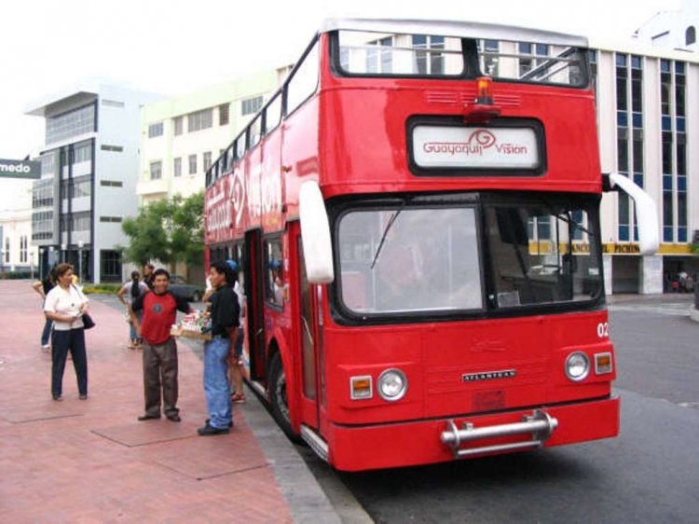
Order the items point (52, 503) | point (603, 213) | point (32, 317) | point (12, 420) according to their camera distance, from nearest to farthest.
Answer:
1. point (52, 503)
2. point (12, 420)
3. point (32, 317)
4. point (603, 213)

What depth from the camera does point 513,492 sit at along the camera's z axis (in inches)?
217

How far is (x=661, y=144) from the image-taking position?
1775 inches

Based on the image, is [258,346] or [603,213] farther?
[603,213]

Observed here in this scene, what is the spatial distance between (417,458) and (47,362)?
9169mm

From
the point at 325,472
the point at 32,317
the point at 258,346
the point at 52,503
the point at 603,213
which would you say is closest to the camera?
the point at 52,503

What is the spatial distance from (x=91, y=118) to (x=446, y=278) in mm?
72985

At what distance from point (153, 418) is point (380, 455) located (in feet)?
11.8

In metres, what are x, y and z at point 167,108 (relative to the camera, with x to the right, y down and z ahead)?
(-15.39, -12.95, 60.00)

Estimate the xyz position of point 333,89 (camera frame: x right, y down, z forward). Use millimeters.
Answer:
(-120, -1270, 5215)

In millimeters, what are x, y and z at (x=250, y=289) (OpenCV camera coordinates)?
(-1278, 354, 9141)

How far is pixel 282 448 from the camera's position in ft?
21.3

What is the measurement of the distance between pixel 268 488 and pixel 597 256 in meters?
3.16

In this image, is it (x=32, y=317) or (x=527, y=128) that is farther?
(x=32, y=317)

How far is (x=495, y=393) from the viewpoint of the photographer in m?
5.30

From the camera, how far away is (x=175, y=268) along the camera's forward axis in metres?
54.1

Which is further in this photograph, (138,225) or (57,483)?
(138,225)

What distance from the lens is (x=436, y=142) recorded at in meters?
5.36

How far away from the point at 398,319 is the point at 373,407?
655mm

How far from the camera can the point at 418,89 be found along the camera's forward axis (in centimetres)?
534

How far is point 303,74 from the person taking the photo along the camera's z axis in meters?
6.07

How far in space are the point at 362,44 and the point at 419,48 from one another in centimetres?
45

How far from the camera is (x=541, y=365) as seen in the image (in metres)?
5.43
